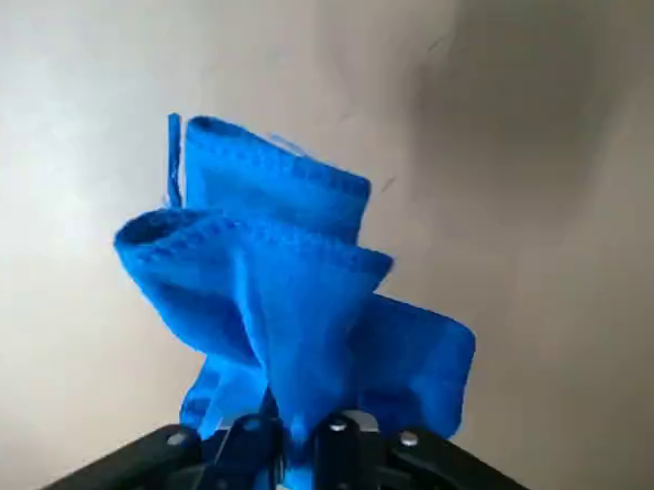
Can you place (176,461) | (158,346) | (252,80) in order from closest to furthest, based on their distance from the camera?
(176,461) → (252,80) → (158,346)

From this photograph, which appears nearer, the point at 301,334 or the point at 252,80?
the point at 301,334

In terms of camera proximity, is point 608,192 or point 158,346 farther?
point 158,346

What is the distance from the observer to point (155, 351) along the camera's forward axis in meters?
0.397

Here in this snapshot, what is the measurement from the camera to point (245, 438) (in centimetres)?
10.4

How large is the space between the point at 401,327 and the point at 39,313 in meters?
0.373

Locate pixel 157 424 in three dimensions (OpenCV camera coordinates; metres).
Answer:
(-0.177, 0.188, 0.446)

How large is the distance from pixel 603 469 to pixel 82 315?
557 millimetres

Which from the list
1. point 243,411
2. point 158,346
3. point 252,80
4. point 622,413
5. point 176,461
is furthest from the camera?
point 622,413

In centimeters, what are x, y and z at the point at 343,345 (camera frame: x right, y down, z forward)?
(0.5, 2.8, 11.7)

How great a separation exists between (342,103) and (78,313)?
297 millimetres

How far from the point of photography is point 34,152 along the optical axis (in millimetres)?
302

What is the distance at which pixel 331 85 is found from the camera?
0.269 m

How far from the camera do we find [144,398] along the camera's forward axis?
1.407 ft

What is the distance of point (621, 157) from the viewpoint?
294 mm

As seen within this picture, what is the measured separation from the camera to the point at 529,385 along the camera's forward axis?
1.328 feet

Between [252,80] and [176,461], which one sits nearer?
[176,461]

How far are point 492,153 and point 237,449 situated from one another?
0.845 ft

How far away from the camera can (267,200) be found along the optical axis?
0.114 meters

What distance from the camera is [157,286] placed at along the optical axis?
112 mm

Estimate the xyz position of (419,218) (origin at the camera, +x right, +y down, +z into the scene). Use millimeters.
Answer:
(68, -20, 312)

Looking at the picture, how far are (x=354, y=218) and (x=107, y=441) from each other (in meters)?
0.473

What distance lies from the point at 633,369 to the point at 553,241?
0.180 meters
